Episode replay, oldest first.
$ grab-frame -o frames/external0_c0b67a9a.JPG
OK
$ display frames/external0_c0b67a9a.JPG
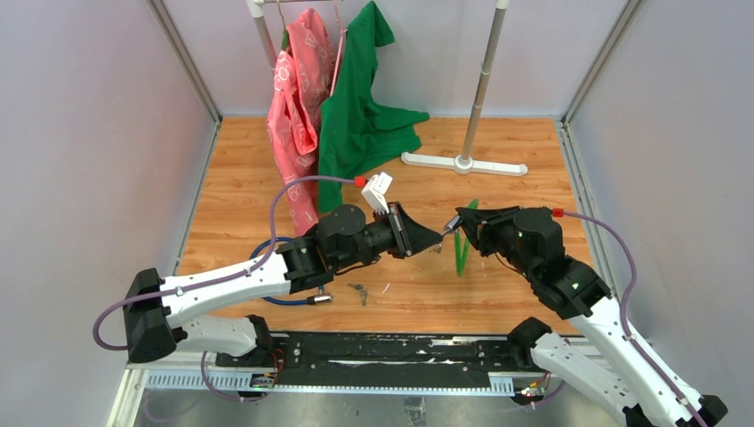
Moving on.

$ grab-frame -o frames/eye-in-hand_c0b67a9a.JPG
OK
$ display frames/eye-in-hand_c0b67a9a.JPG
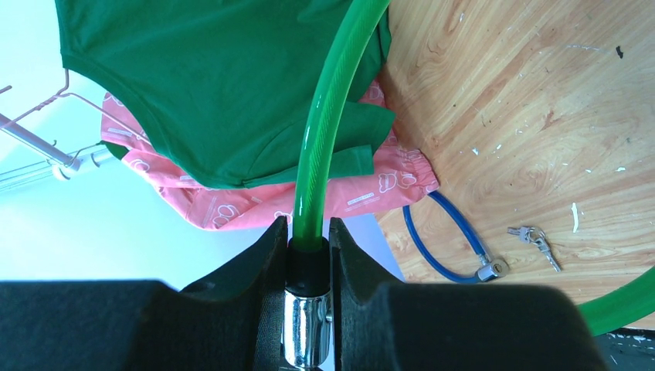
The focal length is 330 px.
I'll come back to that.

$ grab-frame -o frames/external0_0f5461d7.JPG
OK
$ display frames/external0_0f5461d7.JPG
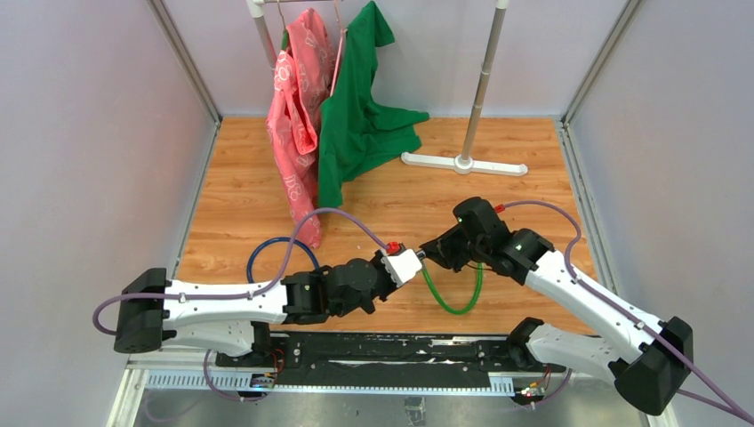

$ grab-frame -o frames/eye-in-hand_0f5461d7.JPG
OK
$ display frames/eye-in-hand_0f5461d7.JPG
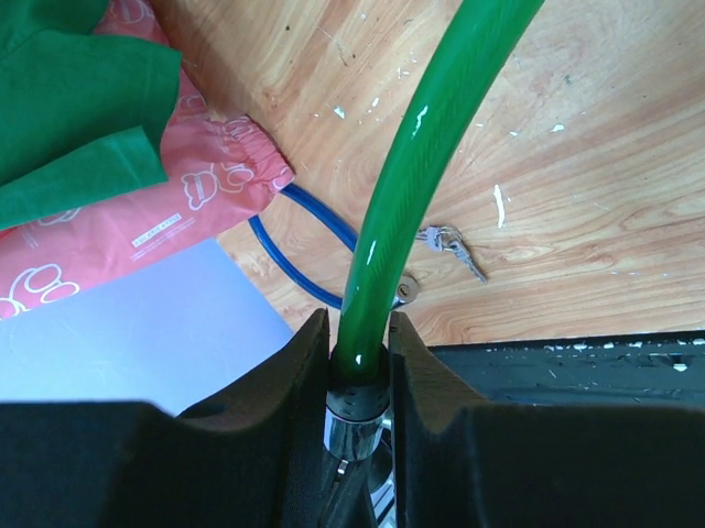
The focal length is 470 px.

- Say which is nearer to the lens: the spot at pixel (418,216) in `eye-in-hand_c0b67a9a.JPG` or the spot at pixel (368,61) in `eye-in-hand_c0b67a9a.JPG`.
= spot at pixel (368,61) in `eye-in-hand_c0b67a9a.JPG`
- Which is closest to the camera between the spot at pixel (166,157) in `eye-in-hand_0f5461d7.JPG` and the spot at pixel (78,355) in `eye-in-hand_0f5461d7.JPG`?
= spot at pixel (166,157) in `eye-in-hand_0f5461d7.JPG`
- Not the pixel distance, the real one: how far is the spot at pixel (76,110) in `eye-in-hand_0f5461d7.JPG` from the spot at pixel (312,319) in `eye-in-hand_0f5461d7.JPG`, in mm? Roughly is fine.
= 290
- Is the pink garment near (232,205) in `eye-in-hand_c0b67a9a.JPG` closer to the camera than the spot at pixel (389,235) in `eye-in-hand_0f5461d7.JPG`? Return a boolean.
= False
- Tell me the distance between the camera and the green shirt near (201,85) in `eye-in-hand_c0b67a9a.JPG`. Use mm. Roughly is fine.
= 456
